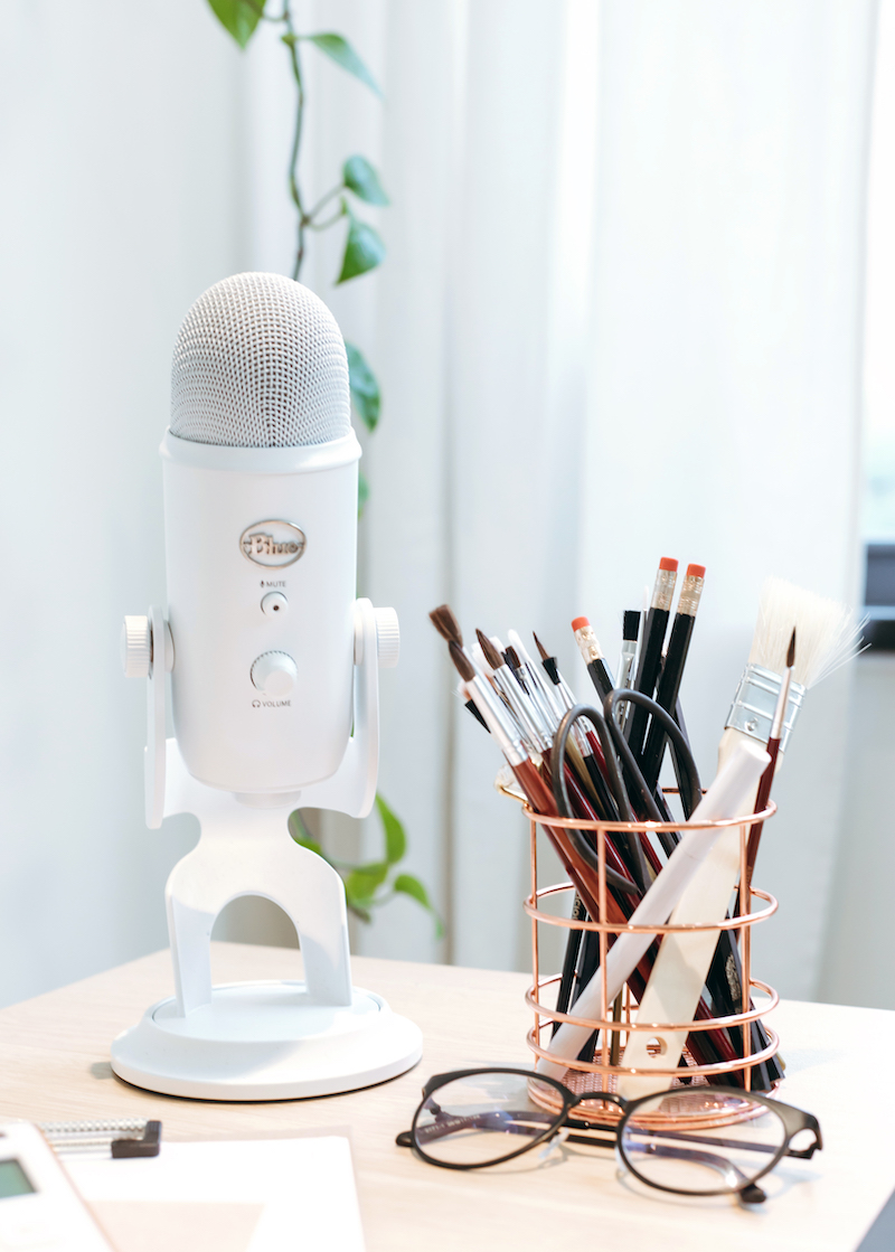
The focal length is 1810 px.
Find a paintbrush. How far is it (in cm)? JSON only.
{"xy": [774, 763], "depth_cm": 61.1}
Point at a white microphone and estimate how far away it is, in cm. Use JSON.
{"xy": [262, 700], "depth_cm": 66.0}
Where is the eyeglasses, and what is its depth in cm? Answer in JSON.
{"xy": [640, 1139], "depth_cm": 59.0}
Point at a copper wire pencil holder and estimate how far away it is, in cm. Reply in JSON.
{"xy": [629, 1019], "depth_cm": 63.2}
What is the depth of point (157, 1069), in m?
0.657
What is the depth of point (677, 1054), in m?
0.599
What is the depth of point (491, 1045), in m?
0.704
